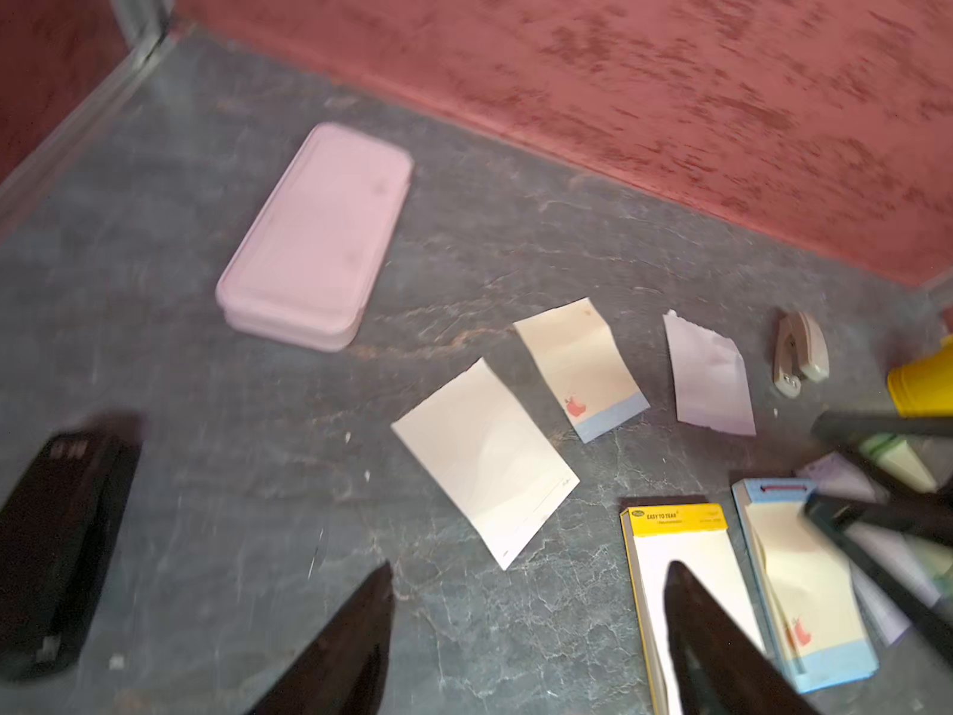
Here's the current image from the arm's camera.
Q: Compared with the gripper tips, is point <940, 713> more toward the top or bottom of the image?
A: Bottom
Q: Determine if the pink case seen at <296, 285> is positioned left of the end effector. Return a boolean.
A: True
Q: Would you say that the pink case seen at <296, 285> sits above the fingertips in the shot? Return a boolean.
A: True
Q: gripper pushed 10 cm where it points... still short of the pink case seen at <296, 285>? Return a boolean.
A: True
